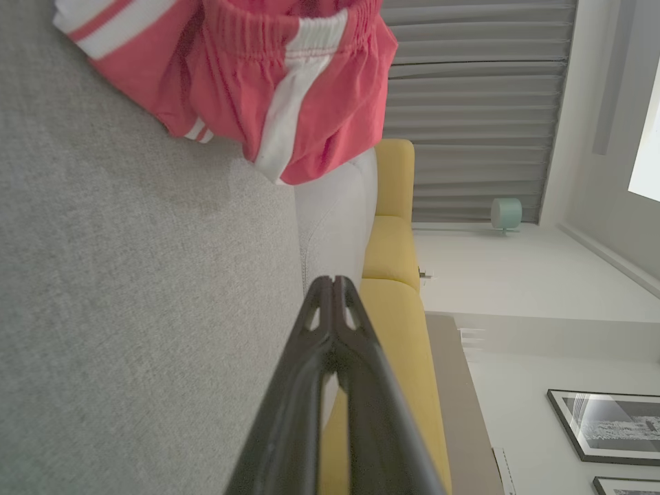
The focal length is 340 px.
distance camera to the spot at (572, 470): 1.33 m
distance camera to the spot at (622, 168): 2.73 m
distance camera to the garment located at (276, 75): 0.13 m
distance camera to the spot at (435, 115): 3.45 m
distance camera to the spot at (173, 386): 0.17 m
distance camera to the spot at (567, 237): 3.24 m
camera range to the spot at (388, 171): 2.85 m
Distance (the spot at (421, 34), the garment located at (276, 75)): 3.75 m
